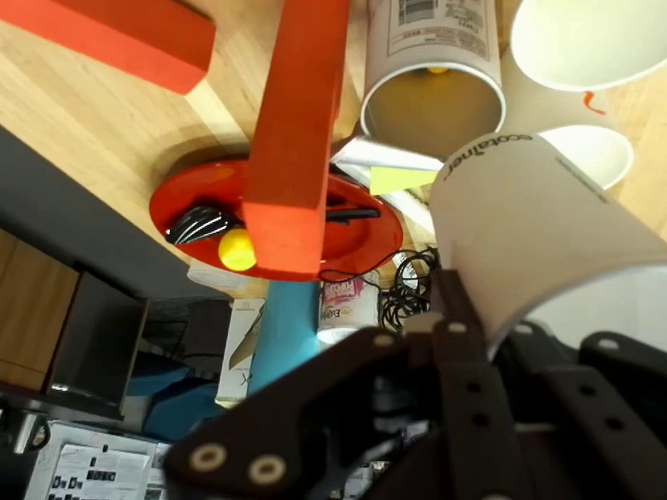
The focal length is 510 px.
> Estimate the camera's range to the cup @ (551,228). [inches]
The range from the camera to the cup @ (551,228) is 5.2in.
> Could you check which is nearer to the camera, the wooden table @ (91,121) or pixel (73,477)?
Comparing how far the wooden table @ (91,121) and pixel (73,477) are from the camera, the nearer is the wooden table @ (91,121).
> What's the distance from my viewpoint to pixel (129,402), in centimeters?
Pixel (129,402) sits 390.7cm from the camera.
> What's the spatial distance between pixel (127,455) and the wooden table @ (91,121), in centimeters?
Between pixel (127,455) and the wooden table @ (91,121), the distance is 395.2cm.
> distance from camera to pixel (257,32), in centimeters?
From the lens, pixel (257,32) is about 33.5cm away.
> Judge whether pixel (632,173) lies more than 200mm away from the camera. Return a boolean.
True
